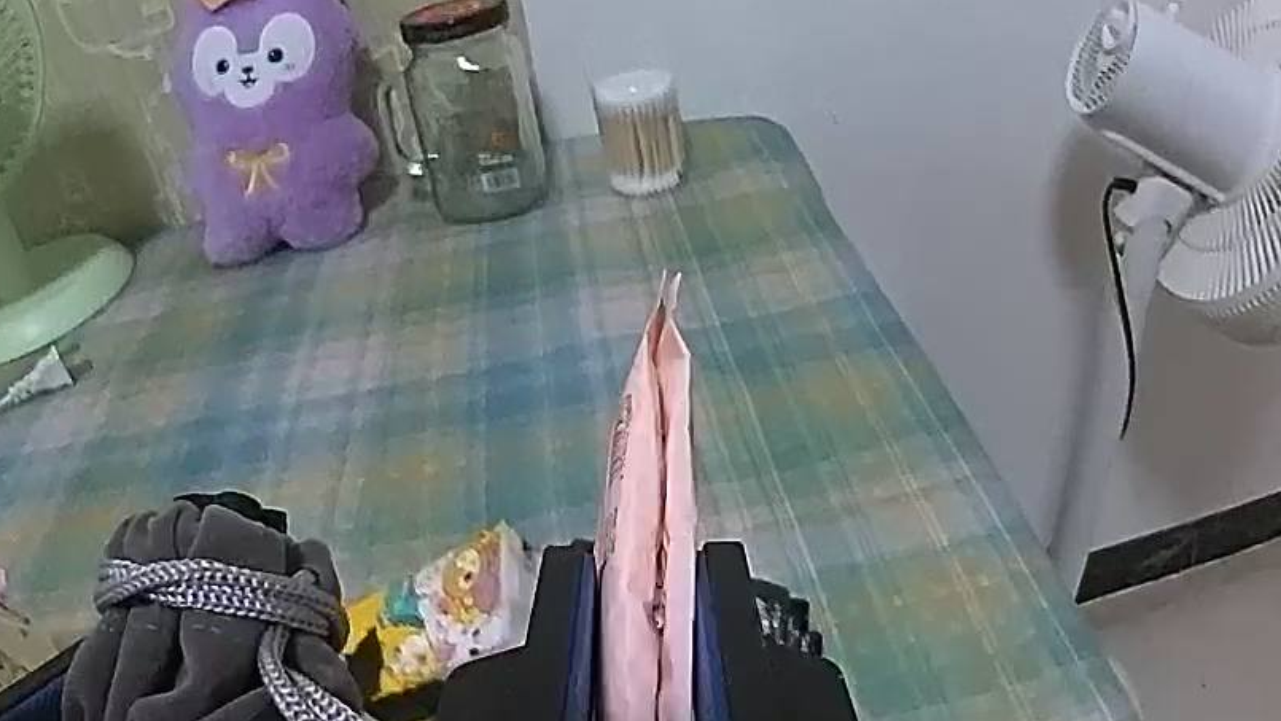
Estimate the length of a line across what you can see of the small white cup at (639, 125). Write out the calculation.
Real size ≈ 8.2 cm
Endpoints: (630, 70), (651, 193)
Apparent size = √((651 - 630)² + (193 - 70)²) = 125 px
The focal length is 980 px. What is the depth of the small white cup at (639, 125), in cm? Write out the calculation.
Depth = focal length · real size / apparent size = 980 · 8.2 / 125 = 64.3 cm
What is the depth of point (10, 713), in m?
0.117
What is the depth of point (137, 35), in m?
0.664
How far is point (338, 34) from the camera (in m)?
0.636
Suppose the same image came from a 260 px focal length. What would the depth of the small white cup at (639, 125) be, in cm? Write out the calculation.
Depth = focal length · real size / apparent size = 260 · 8.2 / 125 = 17.1 cm
